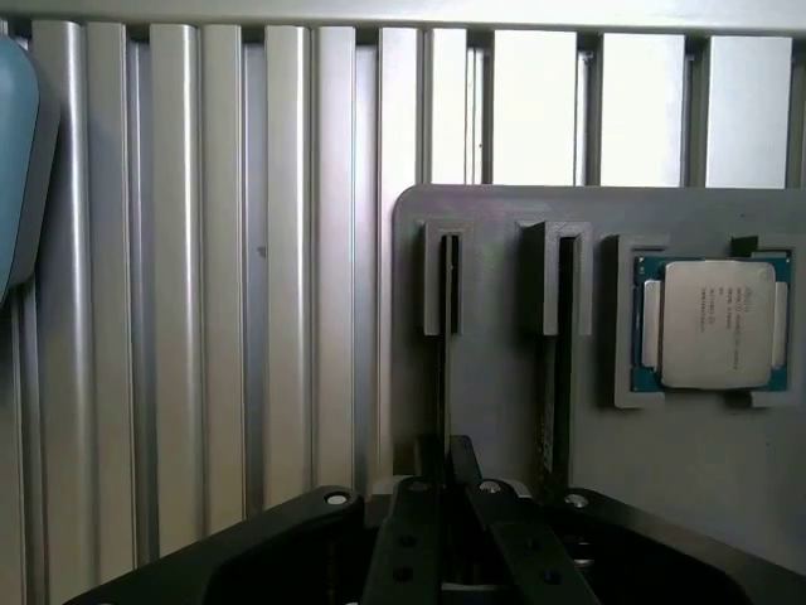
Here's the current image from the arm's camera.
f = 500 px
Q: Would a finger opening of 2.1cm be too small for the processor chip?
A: Yes.
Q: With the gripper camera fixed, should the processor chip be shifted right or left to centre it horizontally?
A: left
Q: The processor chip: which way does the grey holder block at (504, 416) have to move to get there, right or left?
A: right
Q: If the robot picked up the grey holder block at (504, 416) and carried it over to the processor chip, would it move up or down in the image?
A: up
